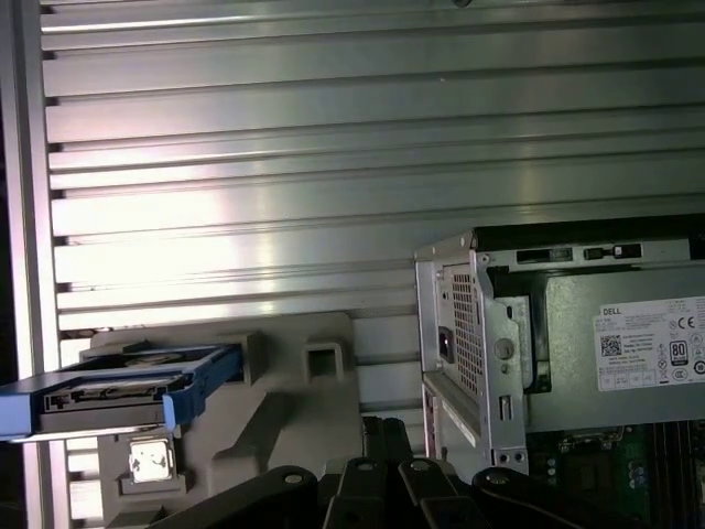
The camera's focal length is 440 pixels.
In this image, the depth of the disk at pixel (121, 387) is roughly 21.8 cm.
Along the camera's viewing axis, the point at (195, 344) is 36.1 cm out.
The depth of the point at (454, 454) is 27.4 cm.
